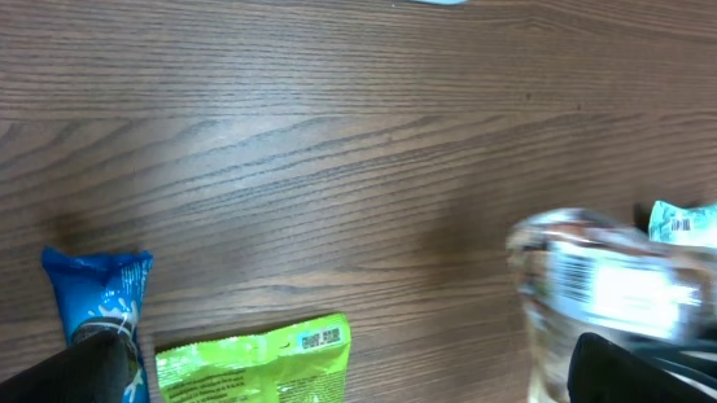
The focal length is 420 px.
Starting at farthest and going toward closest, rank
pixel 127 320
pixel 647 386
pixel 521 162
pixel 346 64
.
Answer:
pixel 521 162 > pixel 346 64 > pixel 127 320 > pixel 647 386

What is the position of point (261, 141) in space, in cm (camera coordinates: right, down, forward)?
(-7.2, -4.4, 30.8)

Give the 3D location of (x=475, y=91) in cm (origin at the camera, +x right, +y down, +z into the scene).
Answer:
(10.4, -9.9, 38.3)

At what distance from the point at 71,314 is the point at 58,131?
114 millimetres

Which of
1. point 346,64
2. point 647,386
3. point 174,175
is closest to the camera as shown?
point 647,386

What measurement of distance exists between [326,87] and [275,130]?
0.173ft

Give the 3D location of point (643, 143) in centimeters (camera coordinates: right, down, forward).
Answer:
(31.5, -6.5, 47.7)

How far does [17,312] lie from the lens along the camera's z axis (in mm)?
252

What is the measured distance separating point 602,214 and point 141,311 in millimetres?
448

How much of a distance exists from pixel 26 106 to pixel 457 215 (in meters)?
0.328

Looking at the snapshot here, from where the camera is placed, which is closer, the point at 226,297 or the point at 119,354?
the point at 119,354

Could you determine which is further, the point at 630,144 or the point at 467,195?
the point at 630,144

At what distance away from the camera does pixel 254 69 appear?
0.304 metres

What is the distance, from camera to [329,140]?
0.330 metres

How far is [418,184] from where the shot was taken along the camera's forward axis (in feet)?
1.193

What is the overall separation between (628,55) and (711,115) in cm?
16.0

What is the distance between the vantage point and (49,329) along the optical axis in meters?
0.259

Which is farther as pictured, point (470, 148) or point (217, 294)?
point (470, 148)

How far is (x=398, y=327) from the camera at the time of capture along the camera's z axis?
0.363 m

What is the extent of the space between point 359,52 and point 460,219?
16.9cm

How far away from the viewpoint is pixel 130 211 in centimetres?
27.5

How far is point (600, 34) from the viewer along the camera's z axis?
442mm

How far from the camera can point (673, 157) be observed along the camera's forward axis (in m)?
0.498
